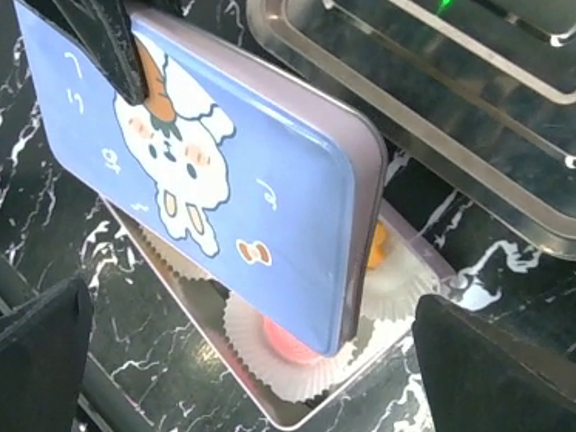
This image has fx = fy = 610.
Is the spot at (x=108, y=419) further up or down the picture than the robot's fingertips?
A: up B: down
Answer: B
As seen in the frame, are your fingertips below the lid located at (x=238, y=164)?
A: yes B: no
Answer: A
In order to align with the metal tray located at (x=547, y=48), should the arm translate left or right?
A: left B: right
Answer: B
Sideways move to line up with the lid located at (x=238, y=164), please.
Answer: Left 3 millimetres
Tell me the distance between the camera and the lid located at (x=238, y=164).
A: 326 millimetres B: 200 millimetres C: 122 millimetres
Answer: B
